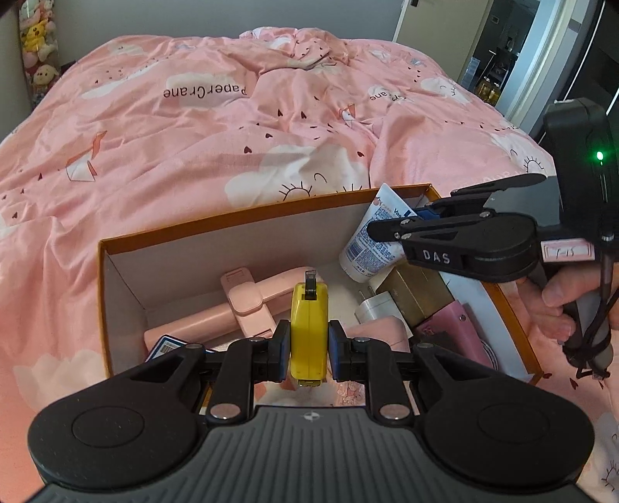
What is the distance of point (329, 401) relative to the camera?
0.192 metres

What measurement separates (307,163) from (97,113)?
0.429 metres

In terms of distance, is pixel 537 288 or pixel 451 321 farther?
pixel 451 321

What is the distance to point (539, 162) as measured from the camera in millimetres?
462

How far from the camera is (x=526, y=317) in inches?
10.07

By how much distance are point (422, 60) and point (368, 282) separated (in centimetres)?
123.6

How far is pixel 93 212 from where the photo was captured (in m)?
0.263

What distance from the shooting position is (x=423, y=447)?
0.161 ft

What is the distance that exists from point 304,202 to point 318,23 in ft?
6.545

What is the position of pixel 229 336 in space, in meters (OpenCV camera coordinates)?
(-0.077, 0.073, 0.257)

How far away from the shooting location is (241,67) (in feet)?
1.735

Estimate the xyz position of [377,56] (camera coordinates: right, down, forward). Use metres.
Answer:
(0.258, -0.795, 0.912)

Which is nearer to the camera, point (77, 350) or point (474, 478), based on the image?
point (474, 478)

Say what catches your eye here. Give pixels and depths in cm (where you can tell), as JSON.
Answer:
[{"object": "gold box", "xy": [414, 293], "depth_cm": 26.3}, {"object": "doorway", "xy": [499, 58], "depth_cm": 292.0}, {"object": "pink foldable stand", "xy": [252, 298], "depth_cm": 24.4}, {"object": "pink pouch", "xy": [460, 325], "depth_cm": 23.2}, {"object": "blue-bordered card", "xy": [170, 346]}, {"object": "yellow tape measure", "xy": [308, 329], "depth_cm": 13.7}]

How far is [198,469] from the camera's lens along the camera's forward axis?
0.042m

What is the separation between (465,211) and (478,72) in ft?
16.039

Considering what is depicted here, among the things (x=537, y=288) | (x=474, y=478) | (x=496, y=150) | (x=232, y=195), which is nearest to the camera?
(x=474, y=478)

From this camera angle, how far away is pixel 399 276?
0.274m
